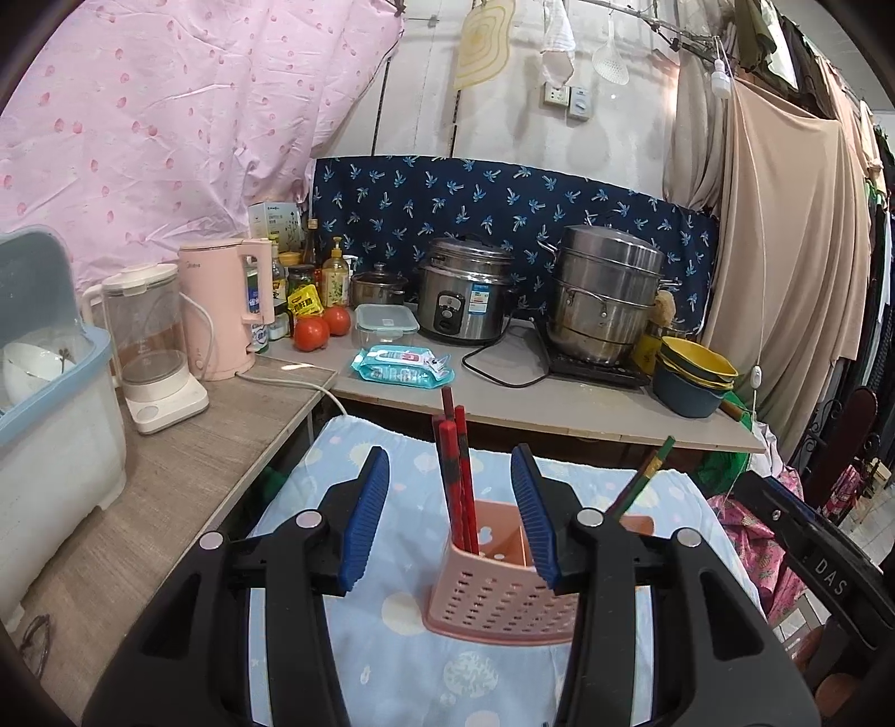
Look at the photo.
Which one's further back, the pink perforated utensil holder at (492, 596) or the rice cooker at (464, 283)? The rice cooker lies farther out.
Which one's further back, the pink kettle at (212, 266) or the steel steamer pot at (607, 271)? The steel steamer pot lies farther out.
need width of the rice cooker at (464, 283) Somewhere near 23.2 cm.
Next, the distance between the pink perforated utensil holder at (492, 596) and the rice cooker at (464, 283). About 71.9 cm apart.
